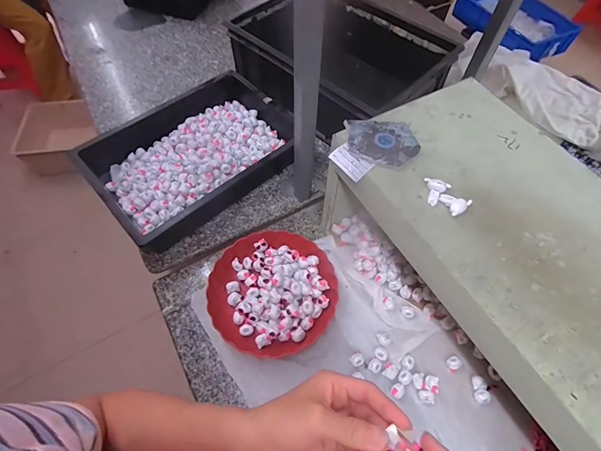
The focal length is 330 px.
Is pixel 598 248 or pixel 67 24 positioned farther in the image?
pixel 67 24

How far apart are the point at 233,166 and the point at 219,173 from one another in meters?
0.04

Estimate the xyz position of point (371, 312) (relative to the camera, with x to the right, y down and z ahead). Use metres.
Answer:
(0.138, 0.169, 0.652)

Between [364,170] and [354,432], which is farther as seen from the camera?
[364,170]

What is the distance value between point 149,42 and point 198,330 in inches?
39.37

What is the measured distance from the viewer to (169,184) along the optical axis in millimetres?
757

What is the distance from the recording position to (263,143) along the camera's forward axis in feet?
2.77

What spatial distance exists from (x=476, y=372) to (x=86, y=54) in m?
1.41

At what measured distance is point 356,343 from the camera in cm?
63.7

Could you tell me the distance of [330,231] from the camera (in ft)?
2.42

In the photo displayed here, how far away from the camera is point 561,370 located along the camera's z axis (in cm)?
34.3

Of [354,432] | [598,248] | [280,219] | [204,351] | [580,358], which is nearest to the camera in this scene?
[354,432]

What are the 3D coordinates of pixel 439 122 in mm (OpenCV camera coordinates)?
(222, -164, 533)

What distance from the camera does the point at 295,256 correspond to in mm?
696

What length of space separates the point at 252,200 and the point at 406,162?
1.383ft

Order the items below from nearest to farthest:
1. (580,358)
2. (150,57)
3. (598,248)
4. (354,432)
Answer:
(354,432), (580,358), (598,248), (150,57)

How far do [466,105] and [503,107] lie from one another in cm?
6.0

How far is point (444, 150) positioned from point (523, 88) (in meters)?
0.47

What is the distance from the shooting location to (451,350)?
0.61 metres

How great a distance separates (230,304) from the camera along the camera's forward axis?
65.6 centimetres

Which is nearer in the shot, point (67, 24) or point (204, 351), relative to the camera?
point (204, 351)

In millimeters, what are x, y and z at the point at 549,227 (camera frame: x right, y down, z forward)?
(321, 2, 429)

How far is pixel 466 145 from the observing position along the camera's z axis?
0.51 meters
